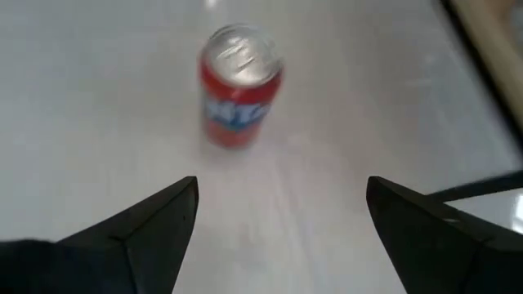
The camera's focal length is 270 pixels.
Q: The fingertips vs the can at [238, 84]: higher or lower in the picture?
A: lower
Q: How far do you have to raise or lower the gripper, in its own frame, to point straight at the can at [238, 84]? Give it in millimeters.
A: up 31 mm
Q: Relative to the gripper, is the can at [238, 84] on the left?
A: yep
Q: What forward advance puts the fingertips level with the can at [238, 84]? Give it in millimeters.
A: 92 mm
